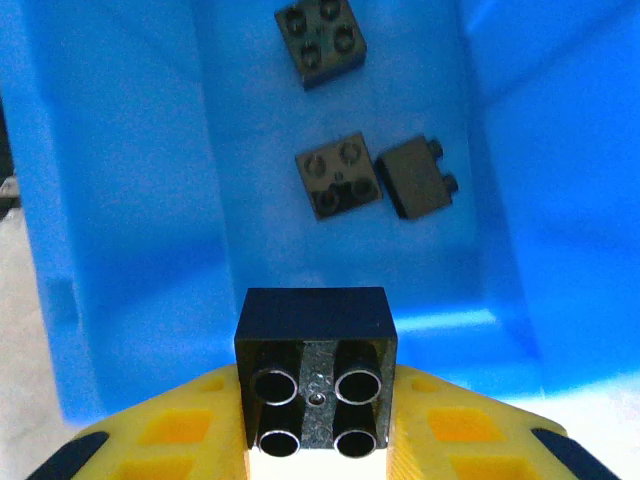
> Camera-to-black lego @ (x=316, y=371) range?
3.1 inches.
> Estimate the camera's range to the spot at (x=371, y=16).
7.3 inches.
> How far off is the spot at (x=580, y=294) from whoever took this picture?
4.6 inches.
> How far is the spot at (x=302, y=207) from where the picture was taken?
7.7 inches.
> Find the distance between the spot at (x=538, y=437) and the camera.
2.4 inches.
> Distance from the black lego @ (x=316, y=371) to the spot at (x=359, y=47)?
5.8 inches.
